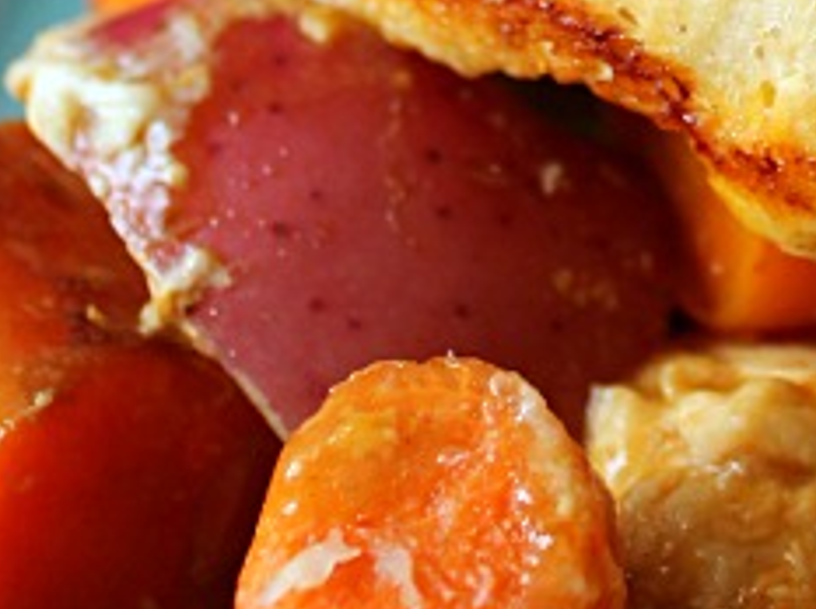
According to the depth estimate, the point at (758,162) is 26.2 cm from the camera.
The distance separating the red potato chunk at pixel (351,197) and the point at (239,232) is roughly 0.6 cm.
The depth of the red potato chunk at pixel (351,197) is 27.4 cm.
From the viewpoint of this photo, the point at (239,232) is 27.2 cm away.
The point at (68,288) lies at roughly 27.4 cm from the camera.
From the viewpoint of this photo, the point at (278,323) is 26.9 cm away.
